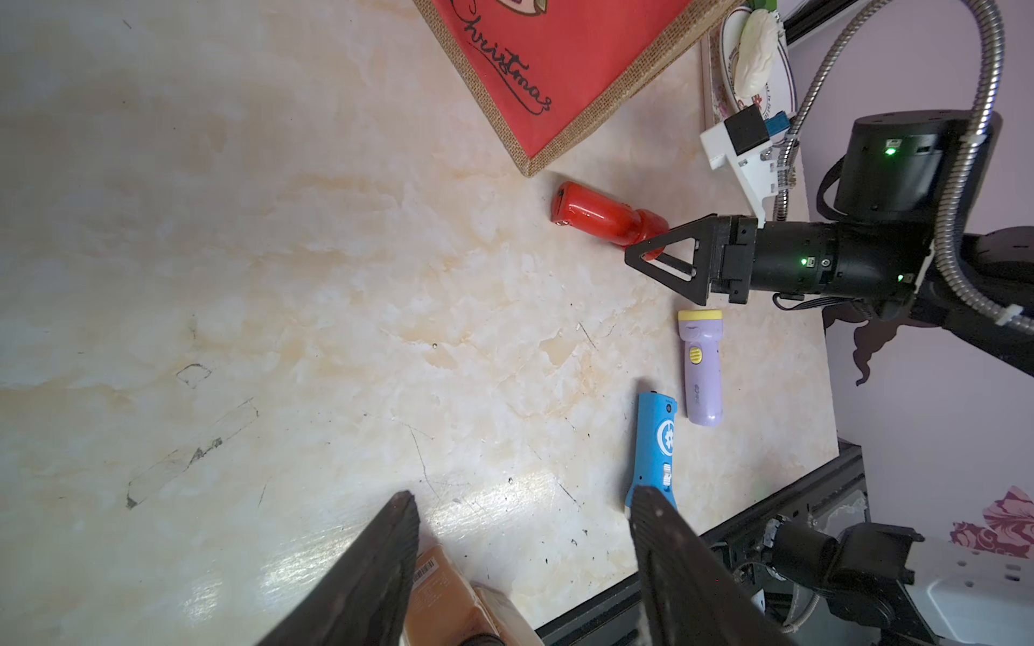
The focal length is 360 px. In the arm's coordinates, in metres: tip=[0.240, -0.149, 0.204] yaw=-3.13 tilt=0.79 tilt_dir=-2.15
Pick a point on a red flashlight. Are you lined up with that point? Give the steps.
Red flashlight: pixel (583, 209)
Going straight down, the gripper lands at: (392, 424)
Error right in the image ≈ 0.152 m
Error up in the image ≈ 0.172 m
Image right, in the arm's axes = (cos(yaw), sin(yaw)) = (cos(-3.13), sin(-3.13)) = (-1.000, -0.012)
Image up, in the arm's axes = (-sin(yaw), cos(yaw)) = (0.012, -1.000)
Move = error right × image right + error up × image up = 0.152 × (-1.000, -0.012) + 0.172 × (0.012, -1.000) = (-0.150, -0.174) m
Goal = tip + move = (0.240, -0.149) + (-0.150, -0.174) = (0.090, -0.323) m
Length of the move = √((-0.150)² + (-0.174)²) = 0.230 m
Lined up (within 0.02 m)? 0.230 ≥ 0.02, so no
